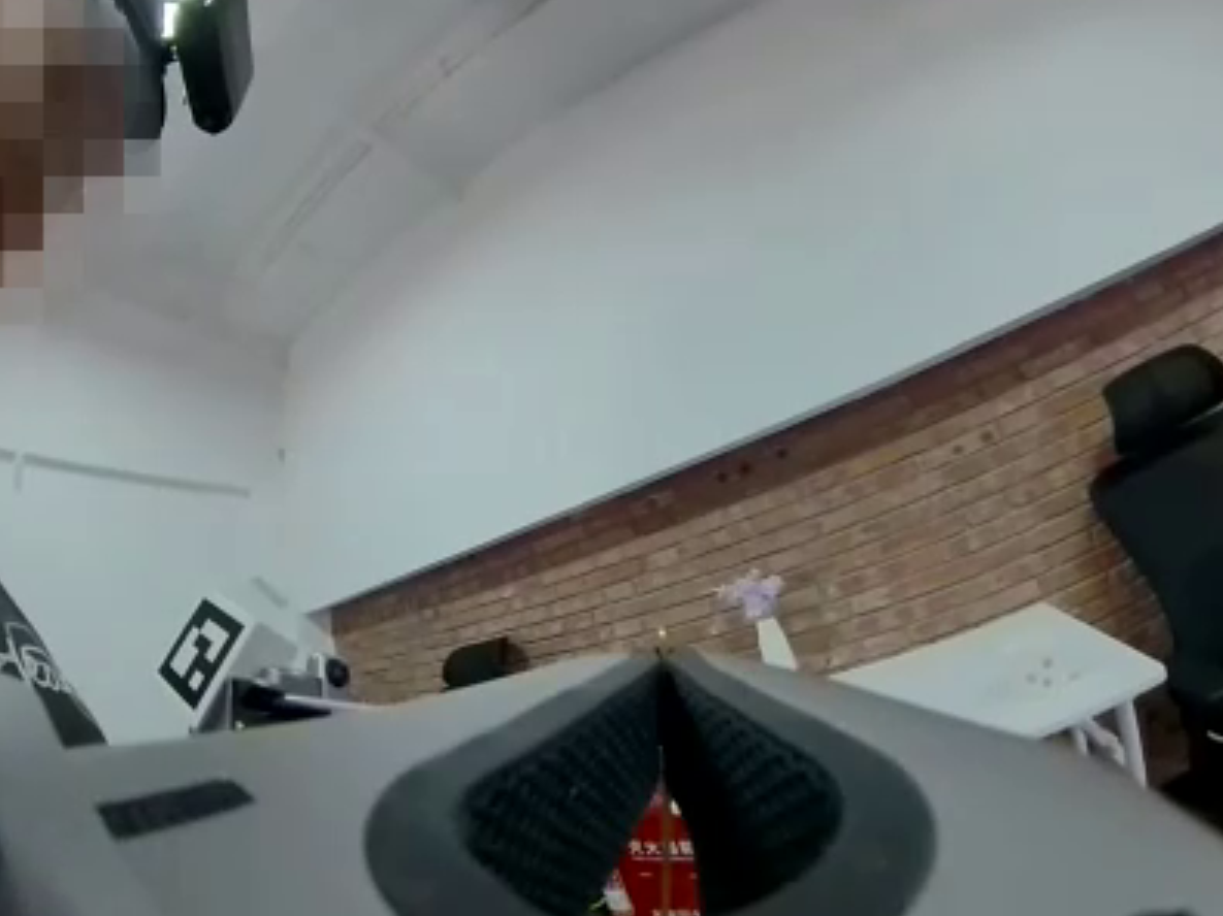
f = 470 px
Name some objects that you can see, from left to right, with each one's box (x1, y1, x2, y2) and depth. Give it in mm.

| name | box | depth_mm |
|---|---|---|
| black office chair | [440, 634, 529, 693] | 1540 |
| white flower vase | [755, 616, 796, 668] | 1130 |

